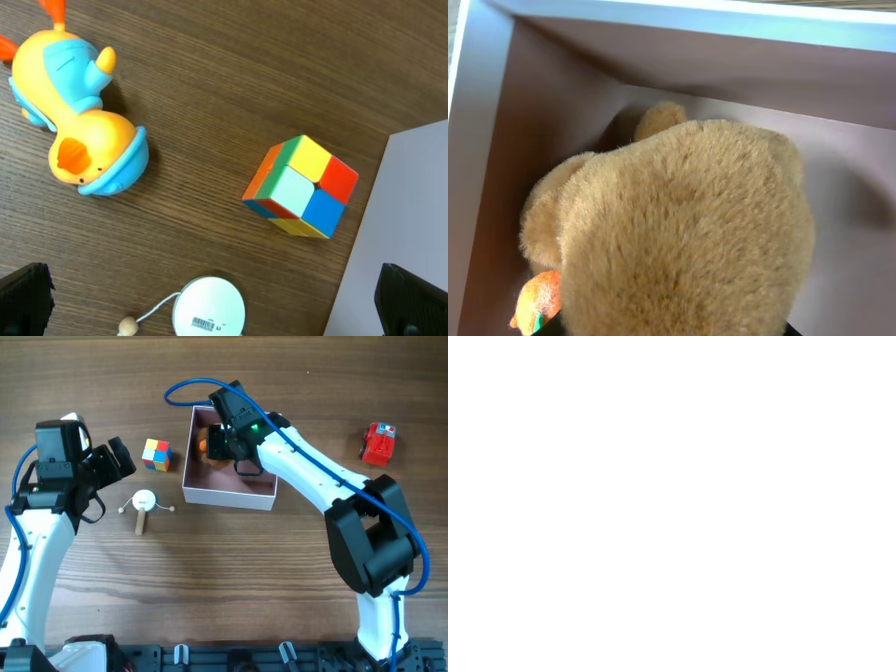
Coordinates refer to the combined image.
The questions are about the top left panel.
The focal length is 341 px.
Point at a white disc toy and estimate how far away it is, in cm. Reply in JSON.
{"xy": [210, 311], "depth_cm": 22.7}
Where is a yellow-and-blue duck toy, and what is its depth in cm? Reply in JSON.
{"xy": [78, 107], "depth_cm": 19.0}
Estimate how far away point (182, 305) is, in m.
0.223
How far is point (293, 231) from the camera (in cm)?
24.6
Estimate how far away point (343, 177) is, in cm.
22.5
